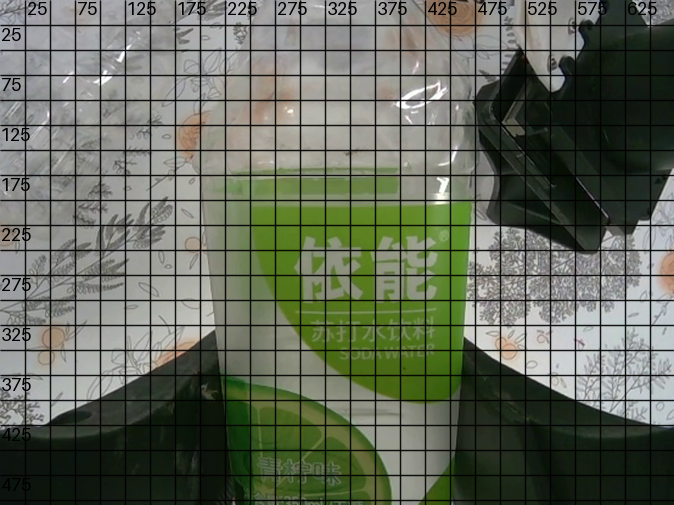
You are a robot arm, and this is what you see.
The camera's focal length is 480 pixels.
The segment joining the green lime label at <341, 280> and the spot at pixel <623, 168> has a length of 17.6 cm.
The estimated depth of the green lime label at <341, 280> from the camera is 8.7 cm.
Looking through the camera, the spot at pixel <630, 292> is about 32.4 cm away.
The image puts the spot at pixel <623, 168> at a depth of 20.6 cm.
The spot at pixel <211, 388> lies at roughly 10.0 cm from the camera.
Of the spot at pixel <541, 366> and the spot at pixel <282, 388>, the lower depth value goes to the spot at pixel <282, 388>.
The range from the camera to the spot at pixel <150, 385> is 9.2 cm.
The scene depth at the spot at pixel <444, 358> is 9.5 cm.
